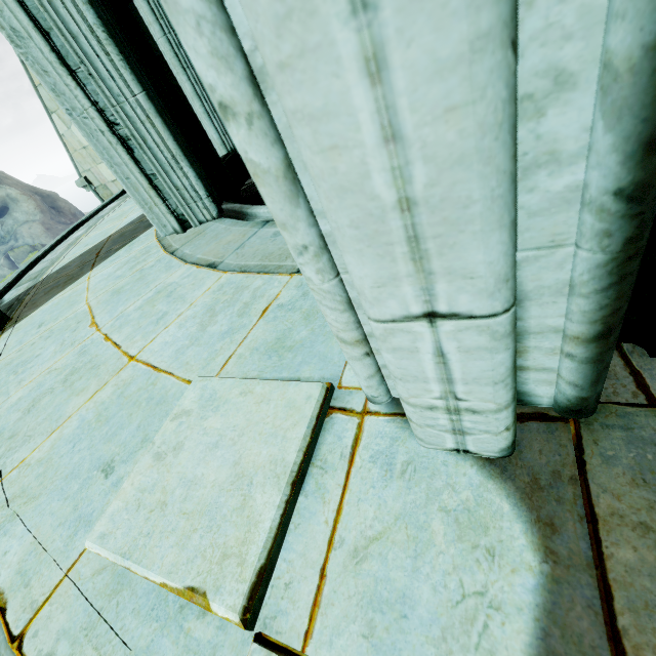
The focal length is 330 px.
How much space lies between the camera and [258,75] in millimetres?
595

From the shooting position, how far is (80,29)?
2.71 m

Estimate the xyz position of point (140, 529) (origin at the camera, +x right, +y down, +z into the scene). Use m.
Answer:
(-0.67, 0.73, 1.18)

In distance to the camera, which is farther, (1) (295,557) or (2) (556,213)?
(1) (295,557)

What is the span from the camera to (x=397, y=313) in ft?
2.18

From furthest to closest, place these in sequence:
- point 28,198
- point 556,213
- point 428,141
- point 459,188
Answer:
point 28,198 > point 556,213 > point 459,188 > point 428,141

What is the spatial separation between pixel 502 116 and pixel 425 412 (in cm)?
72

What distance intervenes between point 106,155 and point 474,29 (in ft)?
13.9

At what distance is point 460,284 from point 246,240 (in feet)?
8.82

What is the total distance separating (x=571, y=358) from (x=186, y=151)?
3815 millimetres

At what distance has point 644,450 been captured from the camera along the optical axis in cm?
86

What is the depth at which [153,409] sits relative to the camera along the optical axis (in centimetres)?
176

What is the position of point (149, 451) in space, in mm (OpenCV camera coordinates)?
(-787, 543, 1442)

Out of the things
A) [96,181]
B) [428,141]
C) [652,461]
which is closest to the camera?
[428,141]

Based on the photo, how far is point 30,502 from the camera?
160 cm

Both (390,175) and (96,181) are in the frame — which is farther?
(96,181)

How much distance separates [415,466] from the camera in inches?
41.5

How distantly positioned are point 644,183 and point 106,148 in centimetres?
430

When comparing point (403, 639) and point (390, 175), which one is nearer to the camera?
point (390, 175)

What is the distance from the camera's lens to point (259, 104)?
0.61 meters

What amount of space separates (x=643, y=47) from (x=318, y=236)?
0.58m

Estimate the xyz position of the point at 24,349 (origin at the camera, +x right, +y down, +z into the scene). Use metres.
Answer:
(-2.89, 0.20, 3.12)

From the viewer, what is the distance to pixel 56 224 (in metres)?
36.4
